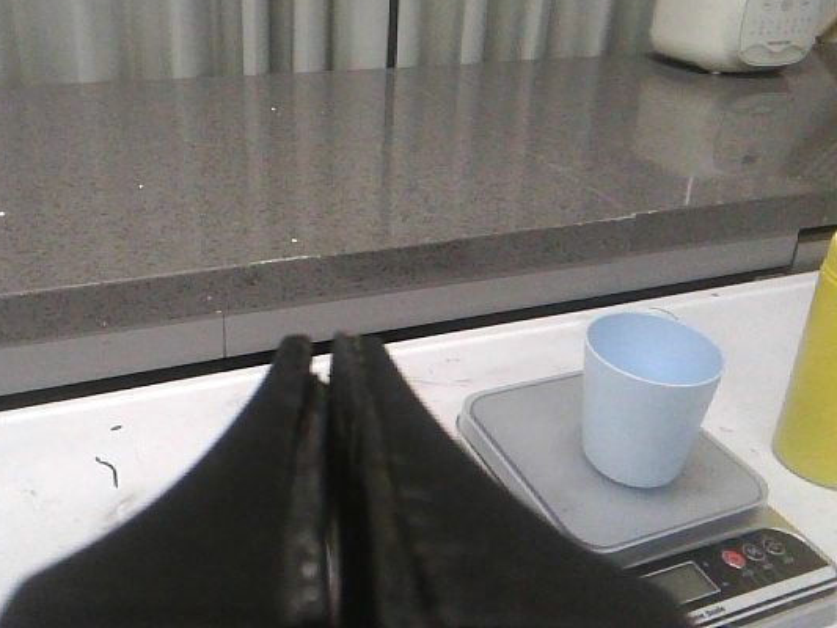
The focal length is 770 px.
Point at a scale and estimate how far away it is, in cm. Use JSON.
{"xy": [702, 534], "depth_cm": 44.0}
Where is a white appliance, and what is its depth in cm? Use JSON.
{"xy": [737, 0], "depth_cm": 115.7}
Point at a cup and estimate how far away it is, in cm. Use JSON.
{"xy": [668, 385], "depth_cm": 41.2}
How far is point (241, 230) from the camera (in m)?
0.653
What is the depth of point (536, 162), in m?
0.826
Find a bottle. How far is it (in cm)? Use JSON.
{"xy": [807, 427], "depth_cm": 51.9}
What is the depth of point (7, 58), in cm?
110.7
